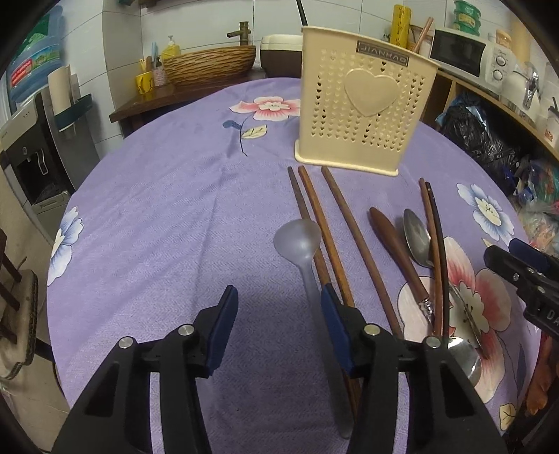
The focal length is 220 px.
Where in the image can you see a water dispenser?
[31, 139]

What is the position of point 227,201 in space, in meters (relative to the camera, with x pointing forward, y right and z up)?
(0.189, -0.047, 0.030)

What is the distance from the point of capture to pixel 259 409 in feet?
0.295

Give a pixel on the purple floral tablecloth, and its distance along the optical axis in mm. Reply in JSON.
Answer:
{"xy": [157, 216], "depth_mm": 174}

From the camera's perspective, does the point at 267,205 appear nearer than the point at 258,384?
No

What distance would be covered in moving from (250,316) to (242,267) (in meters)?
0.036

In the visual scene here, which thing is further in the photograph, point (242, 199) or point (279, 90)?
point (279, 90)

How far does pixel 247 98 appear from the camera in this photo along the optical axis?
1.316ft

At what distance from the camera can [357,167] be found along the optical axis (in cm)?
23.1

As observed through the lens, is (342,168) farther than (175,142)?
No

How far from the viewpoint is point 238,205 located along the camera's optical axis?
0.187 meters

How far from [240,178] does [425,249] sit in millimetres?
190

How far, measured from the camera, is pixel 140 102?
0.555 metres

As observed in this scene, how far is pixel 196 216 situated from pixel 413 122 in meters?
0.241

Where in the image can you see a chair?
(13, 290)

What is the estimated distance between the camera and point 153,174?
0.217m

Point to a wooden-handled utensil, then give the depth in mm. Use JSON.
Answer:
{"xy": [391, 241], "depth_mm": 159}

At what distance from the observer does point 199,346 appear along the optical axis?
70 mm

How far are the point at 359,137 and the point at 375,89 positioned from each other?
5.9 centimetres

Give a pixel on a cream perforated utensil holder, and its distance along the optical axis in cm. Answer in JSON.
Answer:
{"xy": [363, 101], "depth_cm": 16.7}

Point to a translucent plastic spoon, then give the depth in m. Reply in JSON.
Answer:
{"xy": [300, 241], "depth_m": 0.156}

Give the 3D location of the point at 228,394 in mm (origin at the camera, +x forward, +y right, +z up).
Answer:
(95, -29, -91)

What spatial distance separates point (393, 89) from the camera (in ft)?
0.494
